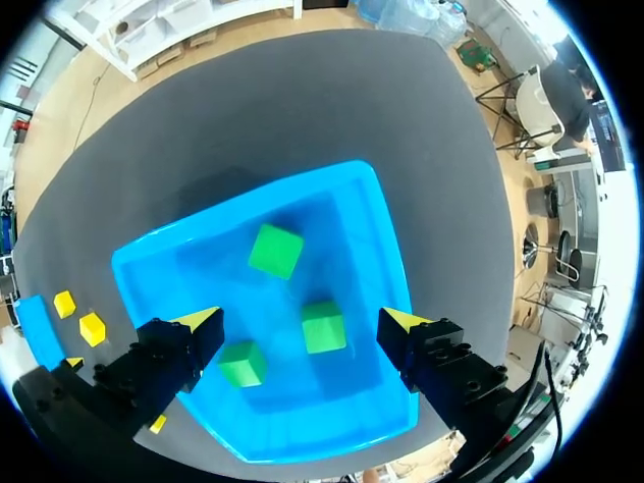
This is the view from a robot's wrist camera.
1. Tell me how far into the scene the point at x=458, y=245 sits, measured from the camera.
around 19.0 cm
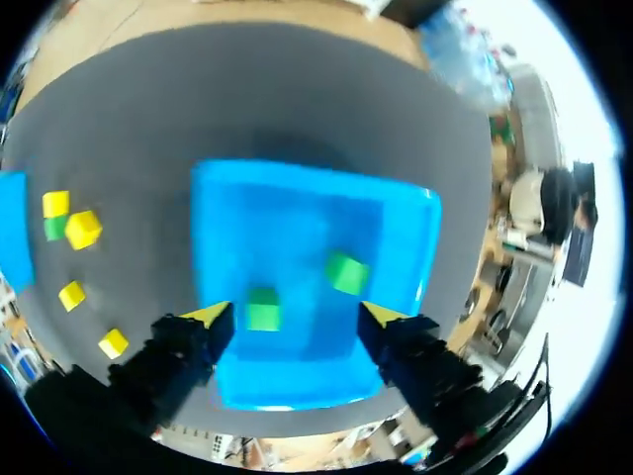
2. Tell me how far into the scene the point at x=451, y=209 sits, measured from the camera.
around 22.6 cm
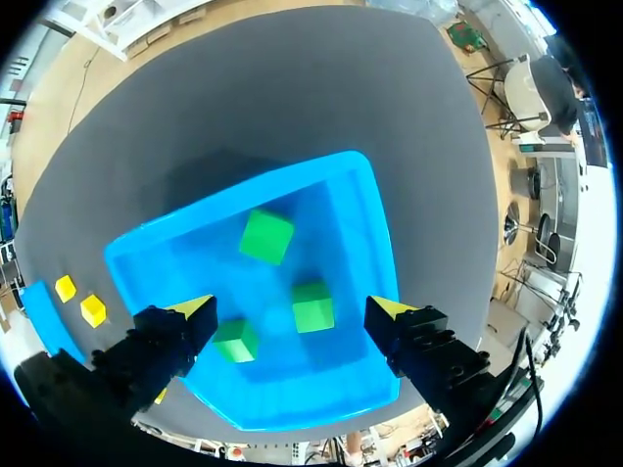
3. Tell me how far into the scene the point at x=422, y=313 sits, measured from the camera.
around 7.5 cm
